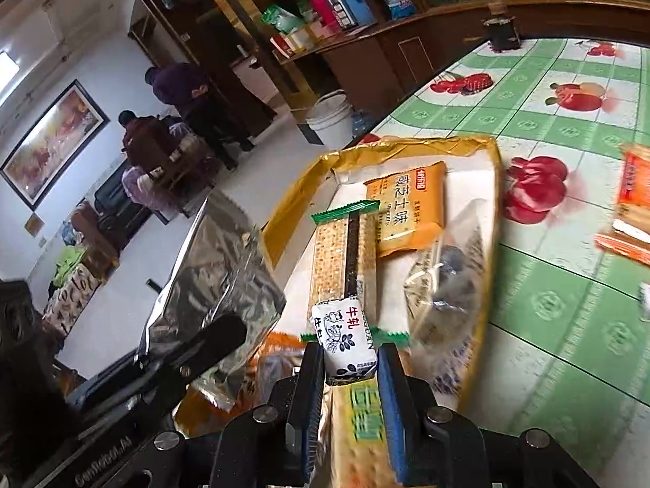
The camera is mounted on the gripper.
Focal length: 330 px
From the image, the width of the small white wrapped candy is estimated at 2 cm.
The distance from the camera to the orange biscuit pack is 26 cm.
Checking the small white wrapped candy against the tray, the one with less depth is the small white wrapped candy.
